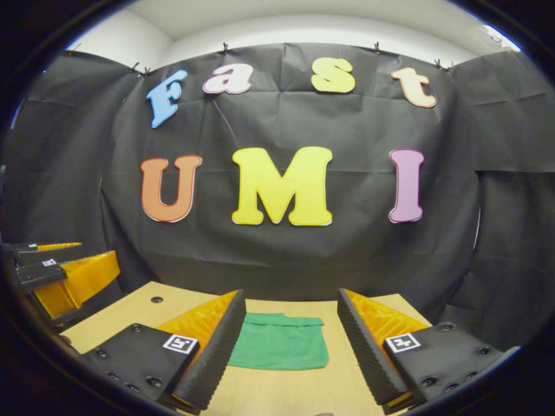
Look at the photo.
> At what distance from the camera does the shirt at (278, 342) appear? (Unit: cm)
44.3 cm
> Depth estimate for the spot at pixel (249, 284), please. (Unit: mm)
701 mm
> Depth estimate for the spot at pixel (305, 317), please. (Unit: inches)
22.6 in
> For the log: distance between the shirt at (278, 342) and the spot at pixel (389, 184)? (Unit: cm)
68.8 cm
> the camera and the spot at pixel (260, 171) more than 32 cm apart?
yes
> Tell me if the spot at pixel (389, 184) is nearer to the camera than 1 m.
yes
